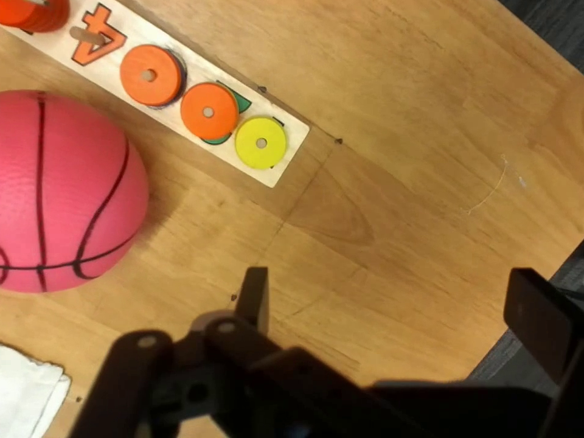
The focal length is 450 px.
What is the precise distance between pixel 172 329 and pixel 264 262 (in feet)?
0.320

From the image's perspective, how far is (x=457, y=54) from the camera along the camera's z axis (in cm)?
32.4

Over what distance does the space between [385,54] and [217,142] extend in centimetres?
13.7

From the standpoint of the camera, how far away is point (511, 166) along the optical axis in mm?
352

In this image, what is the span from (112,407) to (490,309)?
0.374m

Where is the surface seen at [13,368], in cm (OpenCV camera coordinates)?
(-22.8, 12.3, 37.3)

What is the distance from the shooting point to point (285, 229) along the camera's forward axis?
35.6cm

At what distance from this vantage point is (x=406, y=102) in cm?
33.2

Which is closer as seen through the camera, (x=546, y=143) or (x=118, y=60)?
(x=118, y=60)

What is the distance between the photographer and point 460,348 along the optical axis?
40.4cm

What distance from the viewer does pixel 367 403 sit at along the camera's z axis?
8.0 cm

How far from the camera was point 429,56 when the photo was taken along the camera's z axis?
0.323 meters

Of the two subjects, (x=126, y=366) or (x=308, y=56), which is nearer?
(x=126, y=366)

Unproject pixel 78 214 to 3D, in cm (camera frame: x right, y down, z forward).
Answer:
(-11.2, -0.2, 23.8)

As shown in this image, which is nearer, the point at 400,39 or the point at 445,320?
the point at 400,39

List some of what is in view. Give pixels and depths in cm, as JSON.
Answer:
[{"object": "pale peg board", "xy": [294, 140], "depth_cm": 32.4}, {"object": "yellow disc", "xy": [261, 154], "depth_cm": 31.5}, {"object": "pink basketball", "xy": [35, 192], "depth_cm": 22.7}]

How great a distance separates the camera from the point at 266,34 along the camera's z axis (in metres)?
0.312

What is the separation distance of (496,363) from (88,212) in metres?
1.648
